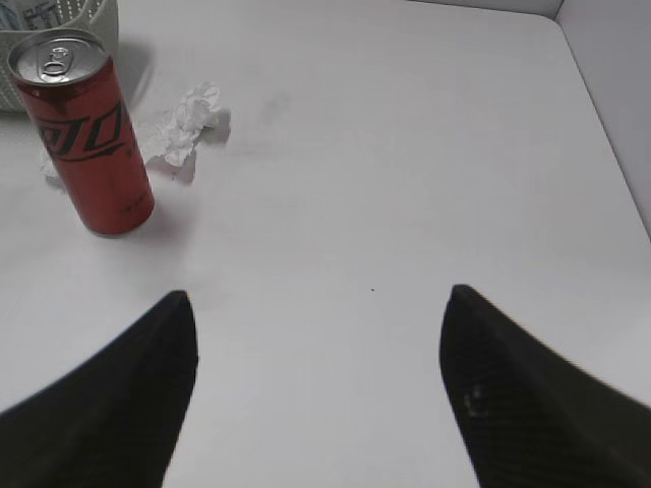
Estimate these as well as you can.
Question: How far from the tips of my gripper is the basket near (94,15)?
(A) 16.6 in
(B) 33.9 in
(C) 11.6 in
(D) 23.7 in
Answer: A

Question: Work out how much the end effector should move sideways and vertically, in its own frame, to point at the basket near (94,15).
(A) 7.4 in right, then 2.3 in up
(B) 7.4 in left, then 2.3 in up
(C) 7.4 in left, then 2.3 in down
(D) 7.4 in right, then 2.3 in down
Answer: B

